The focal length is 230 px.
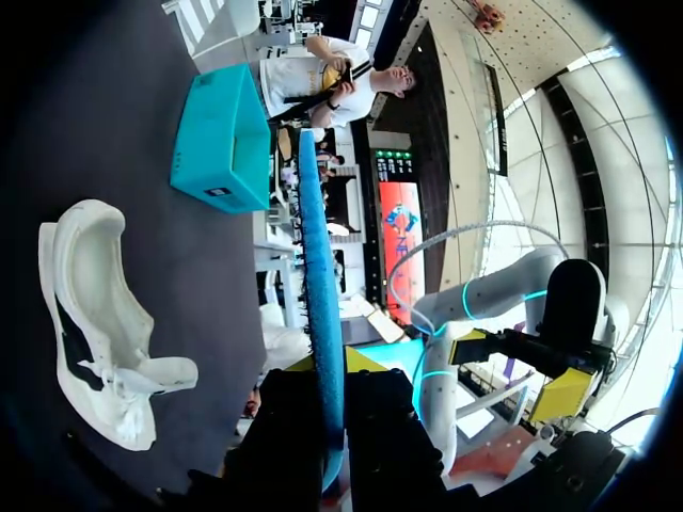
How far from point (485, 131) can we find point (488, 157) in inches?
29.30

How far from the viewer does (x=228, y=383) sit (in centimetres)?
52.3

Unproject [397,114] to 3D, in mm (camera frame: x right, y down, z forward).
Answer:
(2083, -5261, 6686)

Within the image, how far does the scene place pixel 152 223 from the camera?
28.5 centimetres

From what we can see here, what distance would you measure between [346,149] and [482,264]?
5.578 meters

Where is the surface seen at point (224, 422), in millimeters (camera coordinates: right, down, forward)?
(-302, 426, 423)

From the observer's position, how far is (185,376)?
0.459 feet

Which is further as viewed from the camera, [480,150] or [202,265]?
[480,150]

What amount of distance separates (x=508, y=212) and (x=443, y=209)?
2.044 metres

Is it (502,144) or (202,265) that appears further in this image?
(502,144)

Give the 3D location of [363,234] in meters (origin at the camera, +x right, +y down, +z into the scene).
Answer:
(0.802, -0.906, 7.522)

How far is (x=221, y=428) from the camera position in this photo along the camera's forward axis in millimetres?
396

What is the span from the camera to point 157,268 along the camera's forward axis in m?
0.301

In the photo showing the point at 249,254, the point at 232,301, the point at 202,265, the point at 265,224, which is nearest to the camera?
the point at 202,265

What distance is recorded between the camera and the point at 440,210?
242.94 inches

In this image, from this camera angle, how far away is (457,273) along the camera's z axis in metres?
5.685

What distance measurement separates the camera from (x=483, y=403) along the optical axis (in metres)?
1.592

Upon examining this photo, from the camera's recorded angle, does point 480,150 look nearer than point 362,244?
Yes

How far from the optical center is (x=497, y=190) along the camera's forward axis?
15.092 feet

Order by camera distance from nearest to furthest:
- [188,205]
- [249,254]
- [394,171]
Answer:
[188,205], [249,254], [394,171]

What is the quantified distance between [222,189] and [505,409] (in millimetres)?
4509

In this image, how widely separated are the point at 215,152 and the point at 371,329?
21.815 feet

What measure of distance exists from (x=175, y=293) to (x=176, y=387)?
0.304m
